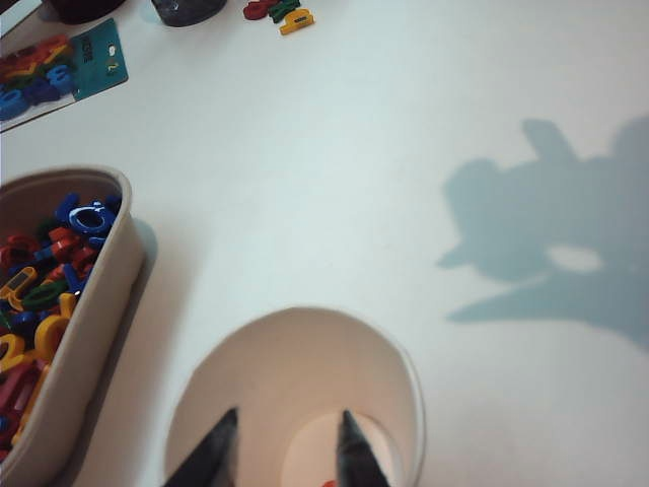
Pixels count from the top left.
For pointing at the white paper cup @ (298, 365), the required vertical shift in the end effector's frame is down.
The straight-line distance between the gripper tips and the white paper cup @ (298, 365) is 2.8 inches.
